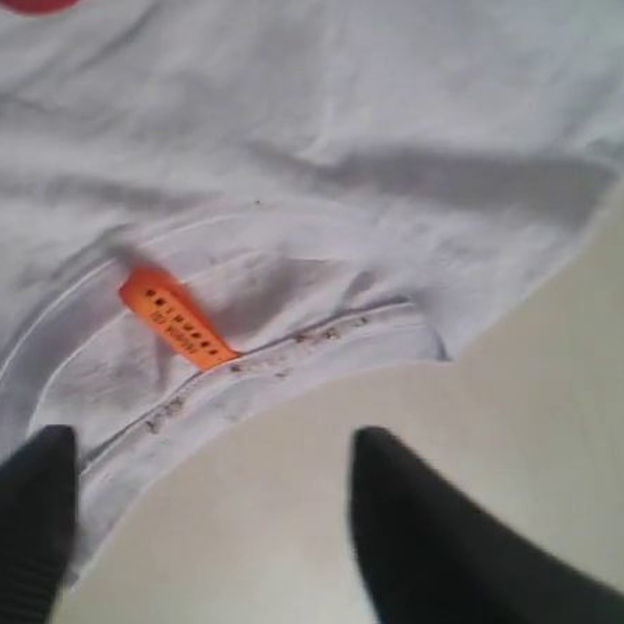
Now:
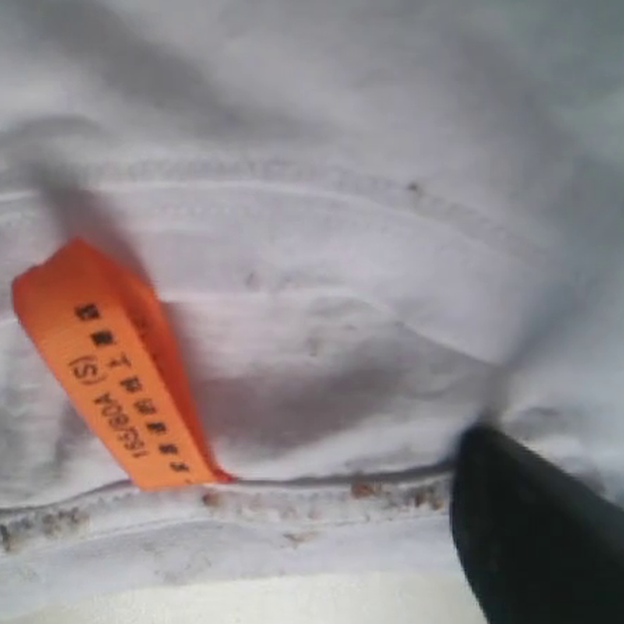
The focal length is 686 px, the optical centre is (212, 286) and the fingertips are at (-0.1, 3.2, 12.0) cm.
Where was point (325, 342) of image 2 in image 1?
[256, 277]
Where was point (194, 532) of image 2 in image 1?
[235, 389]
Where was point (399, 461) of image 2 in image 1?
[312, 318]
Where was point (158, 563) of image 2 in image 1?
[224, 412]
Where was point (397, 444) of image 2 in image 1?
[306, 311]
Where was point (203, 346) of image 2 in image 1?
[205, 300]
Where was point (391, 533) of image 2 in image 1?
[324, 357]
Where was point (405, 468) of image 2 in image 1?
[317, 321]
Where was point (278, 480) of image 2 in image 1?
[261, 347]
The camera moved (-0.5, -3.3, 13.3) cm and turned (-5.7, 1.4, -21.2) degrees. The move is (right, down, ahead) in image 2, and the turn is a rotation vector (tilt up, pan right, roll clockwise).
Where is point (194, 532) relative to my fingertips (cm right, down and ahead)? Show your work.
In image 1: (235, 389)
Lens distortion: small
With the camera's turn undone = (235, 389) rotated by (5.7, -1.4, 21.2) degrees = (192, 320)
Disparity in y = 320 - 532 = -212 px
Pixels from centre = 320 - 286 = 34 px
Depth = (focal length * move down - pixels from centre * move ahead) / disparity = (686 * (-3.3) - 34 * 13.3) / (-212) = (-2263.8 - 452.2) / (-212) = -2716 / (-212) = 12.8 cm
Right of the camera = (x - centre x) * depth / focal length = (194 - 212) * 12.8 / 686 = -0.3 cm
Down from the camera = (y - centre y) * depth / focal length = (532 - 286) * 12.8 / 686 = 4.6 cm
Offset = (right, down, depth) - fingertips = (-0.3, 4.6, 12.8) - (-0.1, 3.2, 12.0) = (-0.2, 1.4, 0.8) cm
Between the fingers? maybe
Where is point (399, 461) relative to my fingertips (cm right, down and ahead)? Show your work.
In image 1: (312, 318)
Lens distortion: small
With the camera's turn undone = (312, 318) rotated by (5.7, -1.4, 21.2) degrees = (289, 282)
Disparity in y = 282 - 461 = -179 px
Pixels from centre = 282 - 286 = -4 px
Depth = (focal length * move down - pixels from centre * move ahead) / disparity = (686 * (-3.3) - (-4) * 13.3) / (-179) = (-2263.8 - (-53.2)) / (-179) = -2210.6 / (-179) = 12.3 cm
Right of the camera = (x - centre x) * depth / focal length = (399 - 212) * 12.3 / 686 = 3.4 cm
Down from the camera = (y - centre y) * depth / focal length = (461 - 286) * 12.3 / 686 = 3.1 cm
Offset = (right, down, depth) - fingertips = (3.4, 3.1, 12.3) - (-0.1, 3.2, 12.0) = (3.5, -0.1, 0.3) cm
Between the fingers? maybe
